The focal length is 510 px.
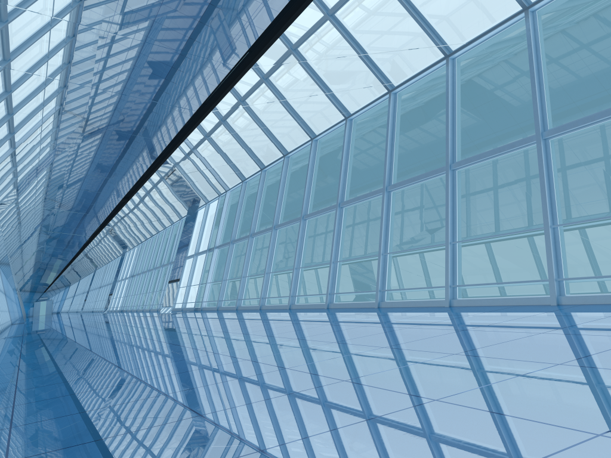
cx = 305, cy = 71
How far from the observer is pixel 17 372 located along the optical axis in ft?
21.2

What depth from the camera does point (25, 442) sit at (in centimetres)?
292

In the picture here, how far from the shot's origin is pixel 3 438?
3070 millimetres

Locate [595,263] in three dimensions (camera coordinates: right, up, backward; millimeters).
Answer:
(27943, -18514, -48629)

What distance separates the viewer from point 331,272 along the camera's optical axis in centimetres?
1159

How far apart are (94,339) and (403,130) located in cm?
3924

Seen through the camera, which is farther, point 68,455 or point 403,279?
point 403,279

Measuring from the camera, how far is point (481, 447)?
196cm

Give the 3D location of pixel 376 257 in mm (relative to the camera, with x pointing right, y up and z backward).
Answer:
(5456, -14260, -38656)

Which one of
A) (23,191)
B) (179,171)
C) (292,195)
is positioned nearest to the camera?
(179,171)

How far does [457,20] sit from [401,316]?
457cm

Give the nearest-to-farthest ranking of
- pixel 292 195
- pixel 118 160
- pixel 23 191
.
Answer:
pixel 118 160, pixel 23 191, pixel 292 195

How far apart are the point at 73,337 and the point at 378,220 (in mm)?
31027

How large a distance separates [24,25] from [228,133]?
520cm

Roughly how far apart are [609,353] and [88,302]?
57.1 m

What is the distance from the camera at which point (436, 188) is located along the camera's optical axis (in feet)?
151

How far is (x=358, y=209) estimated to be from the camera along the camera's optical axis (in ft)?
131

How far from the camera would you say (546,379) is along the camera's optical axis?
9.34 ft

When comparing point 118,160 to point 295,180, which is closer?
point 118,160

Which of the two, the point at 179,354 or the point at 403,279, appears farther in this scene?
the point at 403,279

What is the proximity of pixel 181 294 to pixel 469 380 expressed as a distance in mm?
18856

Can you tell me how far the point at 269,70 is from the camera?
7669 mm

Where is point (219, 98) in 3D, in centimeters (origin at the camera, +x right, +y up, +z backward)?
(-144, -45, -848)
